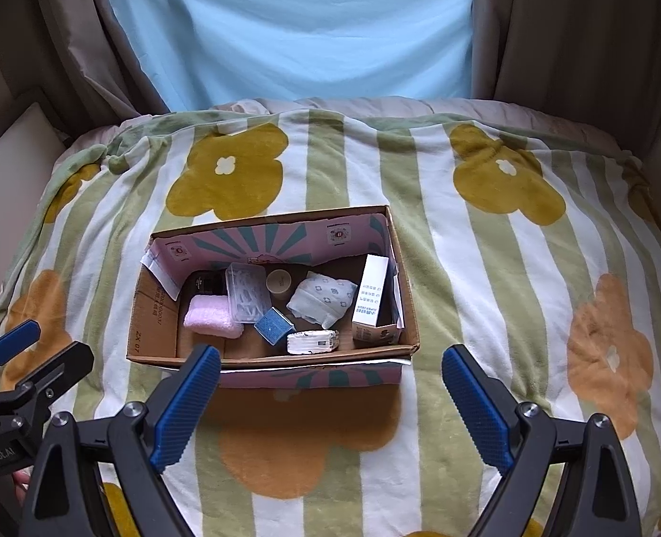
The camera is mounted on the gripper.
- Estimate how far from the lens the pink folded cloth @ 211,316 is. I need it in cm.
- About 34.1 cm.
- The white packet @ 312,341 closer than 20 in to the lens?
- Yes.
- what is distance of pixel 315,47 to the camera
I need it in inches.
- About 27.1 in.
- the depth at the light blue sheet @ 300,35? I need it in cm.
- About 65.4 cm.
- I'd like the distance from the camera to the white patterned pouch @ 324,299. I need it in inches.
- About 13.4 in.
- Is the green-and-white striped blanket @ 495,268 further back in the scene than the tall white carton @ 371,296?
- Yes.
